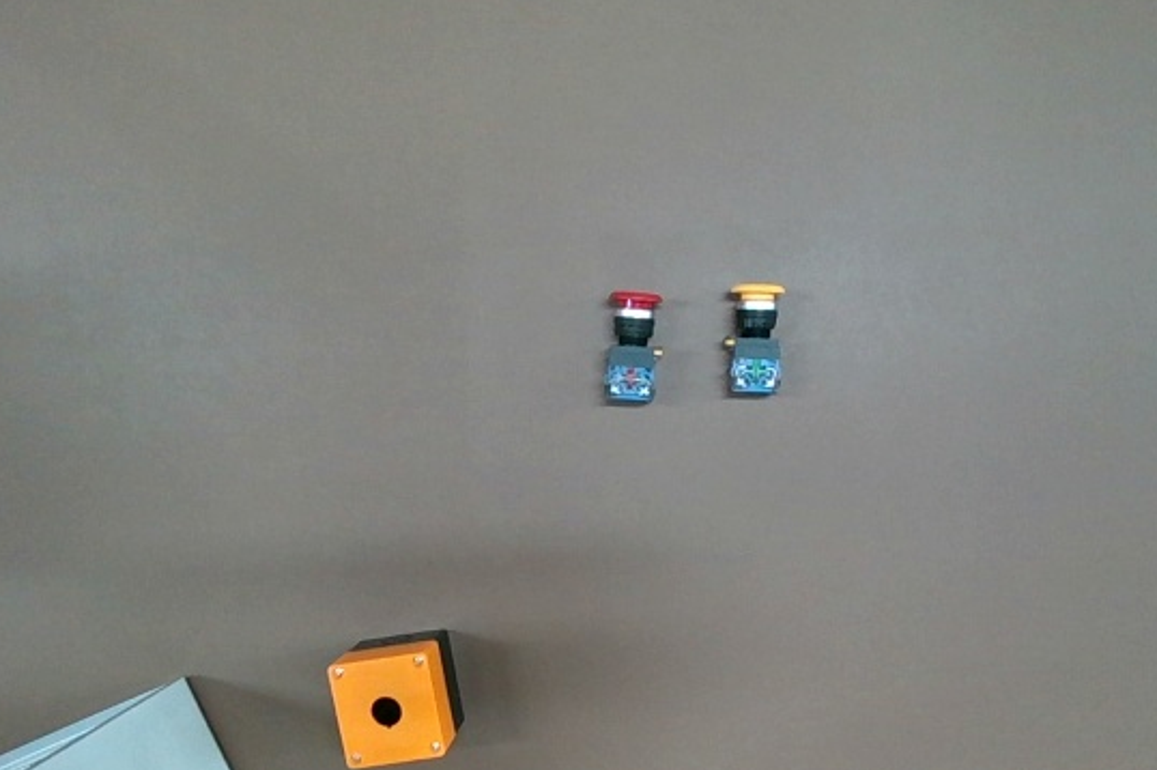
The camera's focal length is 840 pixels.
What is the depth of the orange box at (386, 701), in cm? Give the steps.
Actual span ≈ 8.5 cm
Endpoints: (336, 711), (457, 688)
Apparent span = √((457 - 336)² + (711 - 688)²) = 123 px
Depth = focal length · actual span / apparent span = 840 · 8.5 / 123 = 58.0 cm
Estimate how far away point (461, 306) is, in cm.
61.5
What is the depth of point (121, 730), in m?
0.553
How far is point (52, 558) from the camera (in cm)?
63.7
